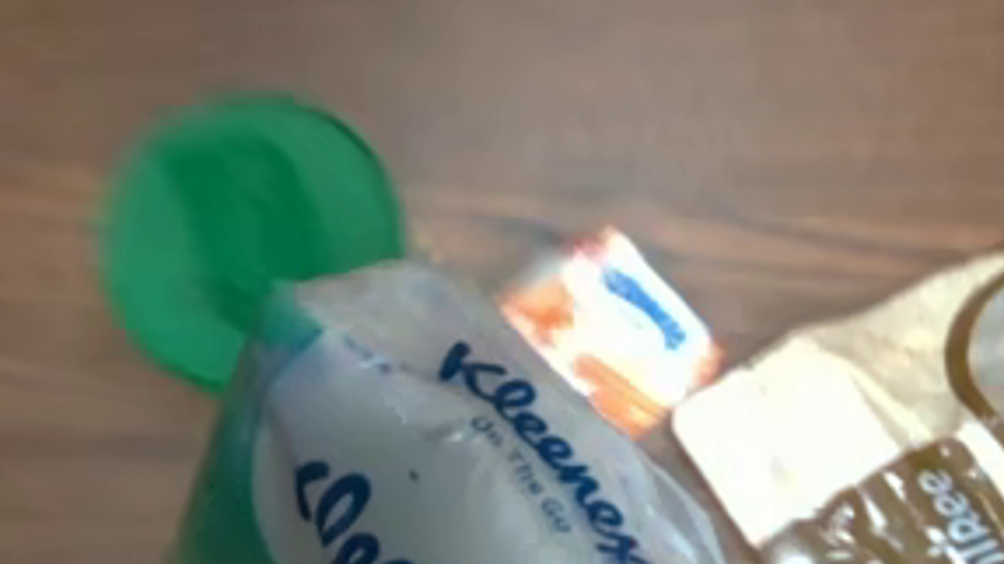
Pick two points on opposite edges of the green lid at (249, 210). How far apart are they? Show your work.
Actual span: about 6.3 cm
Edge pixels: (116, 308), (356, 133)
Apparent span = sqrt((356 - 116)^2 + (308 - 133)^2) = 297 px
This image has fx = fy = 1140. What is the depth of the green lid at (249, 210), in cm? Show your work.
Distance = focal length * actual span / apparent span = 1140 * 6.3 / 297 = 24.2 cm
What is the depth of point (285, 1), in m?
0.328
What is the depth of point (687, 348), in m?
0.309
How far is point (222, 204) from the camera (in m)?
0.242
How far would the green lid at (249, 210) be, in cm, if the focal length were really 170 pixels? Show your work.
Distance = focal length * actual span / apparent span = 170 * 6.3 / 297 = 3.6 cm
